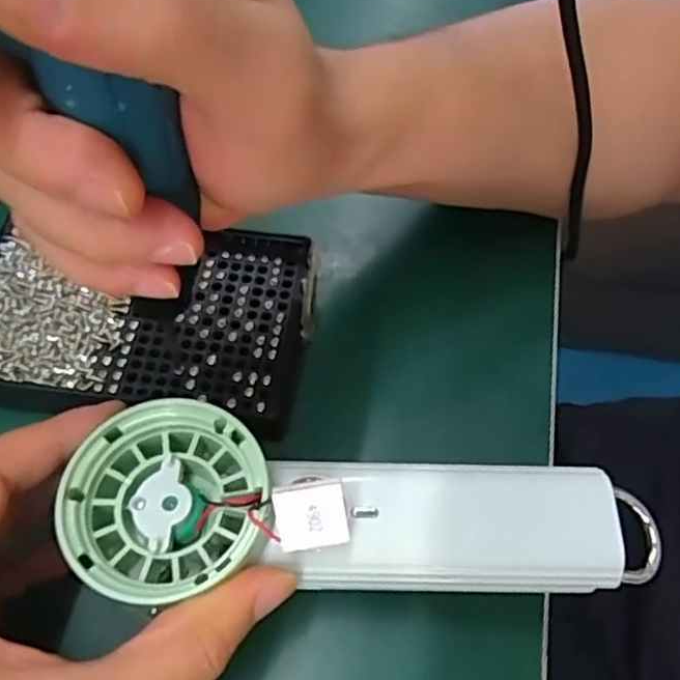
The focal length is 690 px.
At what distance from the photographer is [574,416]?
0.39m

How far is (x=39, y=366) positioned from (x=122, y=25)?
18.5cm

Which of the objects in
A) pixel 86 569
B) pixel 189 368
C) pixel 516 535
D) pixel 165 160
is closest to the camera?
pixel 165 160

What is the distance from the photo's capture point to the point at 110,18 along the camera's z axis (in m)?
0.12

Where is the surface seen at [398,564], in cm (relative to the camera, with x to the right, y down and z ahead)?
(1.8, 7.1, 21.6)

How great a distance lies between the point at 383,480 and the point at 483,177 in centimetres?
12.7

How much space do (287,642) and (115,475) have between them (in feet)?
0.28

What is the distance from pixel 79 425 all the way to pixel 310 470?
75 mm

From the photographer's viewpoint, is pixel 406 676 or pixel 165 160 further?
pixel 406 676

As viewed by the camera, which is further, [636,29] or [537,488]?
[636,29]

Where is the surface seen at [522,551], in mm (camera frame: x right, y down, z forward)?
(58, 67, 216)

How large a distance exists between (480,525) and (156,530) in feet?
0.33

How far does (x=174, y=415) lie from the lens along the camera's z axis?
8.78 inches

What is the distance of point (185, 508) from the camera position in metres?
0.22

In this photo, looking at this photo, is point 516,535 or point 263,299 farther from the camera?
point 263,299

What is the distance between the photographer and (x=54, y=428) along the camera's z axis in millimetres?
210

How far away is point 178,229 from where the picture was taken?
176 mm

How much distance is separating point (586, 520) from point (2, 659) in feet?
0.56

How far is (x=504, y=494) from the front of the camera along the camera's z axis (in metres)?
0.22

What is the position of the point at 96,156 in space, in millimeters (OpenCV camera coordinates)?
(-54, -41, 153)

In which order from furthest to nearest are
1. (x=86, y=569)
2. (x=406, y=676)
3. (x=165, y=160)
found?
(x=406, y=676) > (x=86, y=569) > (x=165, y=160)

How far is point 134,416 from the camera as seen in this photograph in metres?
0.22

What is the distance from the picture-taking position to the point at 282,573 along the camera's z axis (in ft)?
0.68
